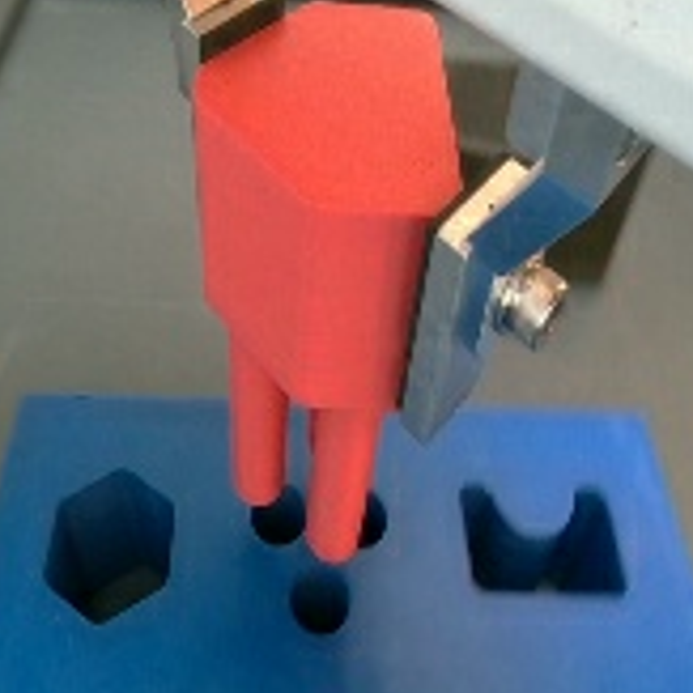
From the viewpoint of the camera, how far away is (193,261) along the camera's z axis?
1.158 ft

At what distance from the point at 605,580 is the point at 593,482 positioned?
0.99 inches

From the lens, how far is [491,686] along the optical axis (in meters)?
0.193

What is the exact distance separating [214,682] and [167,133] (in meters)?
0.294

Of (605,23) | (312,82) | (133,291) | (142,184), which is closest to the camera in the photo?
(605,23)

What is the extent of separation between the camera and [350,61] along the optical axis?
13.9cm

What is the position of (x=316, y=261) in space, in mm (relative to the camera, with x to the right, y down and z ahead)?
(-6, -12, 126)

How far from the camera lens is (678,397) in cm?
33.1

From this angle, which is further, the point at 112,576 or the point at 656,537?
the point at 112,576

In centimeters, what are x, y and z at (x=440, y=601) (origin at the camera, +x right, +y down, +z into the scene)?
(2.9, 6.0, 20.6)

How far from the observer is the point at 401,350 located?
14.2cm

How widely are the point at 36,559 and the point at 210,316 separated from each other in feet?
0.490

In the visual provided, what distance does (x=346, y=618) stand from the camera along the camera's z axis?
0.685 ft

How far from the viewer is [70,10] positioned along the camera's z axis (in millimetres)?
484

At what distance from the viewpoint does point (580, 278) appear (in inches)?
14.44

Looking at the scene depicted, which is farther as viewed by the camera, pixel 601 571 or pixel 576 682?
pixel 601 571

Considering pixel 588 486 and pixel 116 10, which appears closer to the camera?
pixel 588 486

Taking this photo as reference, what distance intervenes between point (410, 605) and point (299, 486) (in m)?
0.047

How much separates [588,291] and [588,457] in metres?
0.141

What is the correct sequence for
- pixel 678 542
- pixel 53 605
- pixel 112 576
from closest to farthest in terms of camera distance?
pixel 53 605 < pixel 678 542 < pixel 112 576

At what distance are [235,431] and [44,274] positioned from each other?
0.680 feet

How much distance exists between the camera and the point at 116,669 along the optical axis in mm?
184

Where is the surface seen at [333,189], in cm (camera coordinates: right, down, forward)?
(-0.3, -2.1, 12.3)
